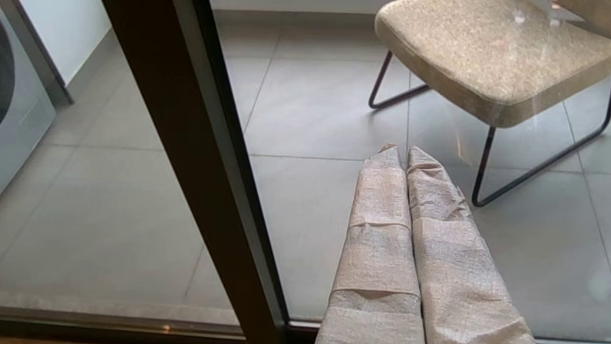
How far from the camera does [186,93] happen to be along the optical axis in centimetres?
66.9

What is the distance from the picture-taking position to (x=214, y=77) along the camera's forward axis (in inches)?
27.65

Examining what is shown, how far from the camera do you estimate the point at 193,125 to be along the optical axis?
70.9 centimetres

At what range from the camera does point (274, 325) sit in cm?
113.8

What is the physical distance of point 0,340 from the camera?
4.509 ft

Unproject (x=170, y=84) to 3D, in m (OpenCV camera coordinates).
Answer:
(-0.166, -0.108, 0.662)

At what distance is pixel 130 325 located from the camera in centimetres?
129.1

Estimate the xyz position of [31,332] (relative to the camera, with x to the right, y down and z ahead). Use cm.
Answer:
(-69.8, 41.4, 135.0)

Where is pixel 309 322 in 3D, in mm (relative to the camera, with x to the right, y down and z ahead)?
(16, 379, 1244)

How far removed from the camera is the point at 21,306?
1386 millimetres

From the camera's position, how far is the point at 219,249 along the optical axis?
36.40 inches

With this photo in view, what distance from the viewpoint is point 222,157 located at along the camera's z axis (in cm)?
74.8
